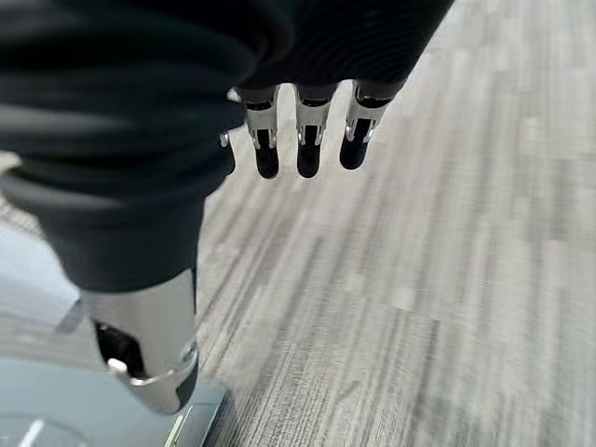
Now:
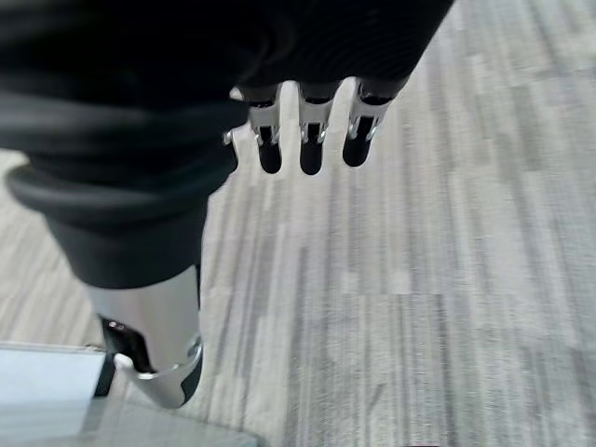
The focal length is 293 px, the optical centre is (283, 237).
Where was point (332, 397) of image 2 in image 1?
[307, 377]
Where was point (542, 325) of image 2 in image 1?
[521, 377]
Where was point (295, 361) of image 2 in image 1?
[280, 336]
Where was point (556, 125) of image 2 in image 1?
[592, 209]
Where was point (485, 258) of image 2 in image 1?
[490, 302]
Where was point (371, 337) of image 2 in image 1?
[360, 337]
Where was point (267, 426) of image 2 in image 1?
[238, 381]
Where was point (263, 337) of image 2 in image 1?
[256, 304]
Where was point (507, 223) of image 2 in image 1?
[520, 278]
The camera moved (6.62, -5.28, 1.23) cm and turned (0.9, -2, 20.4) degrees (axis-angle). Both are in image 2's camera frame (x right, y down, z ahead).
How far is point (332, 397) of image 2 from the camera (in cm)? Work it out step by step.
Match in image 1: (307, 377)
Lens distortion: small
Corrected for the turn = (307, 377) rotated by (-0.9, 2, -20.4) degrees = (366, 364)
Shift in x = 366 − 332 = 34 px
Pixels from centre = 366 − 283 = 83 px
Depth = (focal length × move right − pixels from centre × move ahead) / shift = (293 × 6.62 − 83 × 1.23) / 34 = (1939.66 − 102.09) / 34 = 1837.57 / 34 = 54.0 cm
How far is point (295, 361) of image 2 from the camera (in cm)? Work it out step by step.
Match in image 1: (280, 336)
Lens distortion: small
Corrected for the turn = (280, 336) rotated by (-0.9, 2, -20.4) degrees = (326, 334)
Shift in x = 326 − 295 = 31 px
Pixels from centre = 326 − 283 = 43 px
Depth = (focal length × move right − pixels from centre × move ahead) / shift = (293 × 6.62 − 43 × 1.23) / 31 = (1939.66 − 52.89) / 31 = 1886.77 / 31 = 60.9 cm
